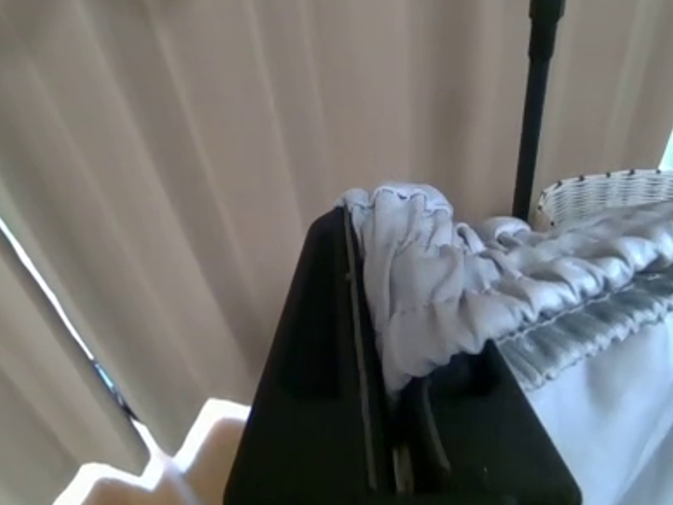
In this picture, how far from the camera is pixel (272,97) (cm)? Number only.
74.6
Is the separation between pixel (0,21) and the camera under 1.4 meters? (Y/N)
Y.
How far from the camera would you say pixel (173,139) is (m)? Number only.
0.747
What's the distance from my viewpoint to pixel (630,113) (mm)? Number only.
1200
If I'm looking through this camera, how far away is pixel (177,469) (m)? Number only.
1.084
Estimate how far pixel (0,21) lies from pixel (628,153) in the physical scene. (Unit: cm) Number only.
122.6
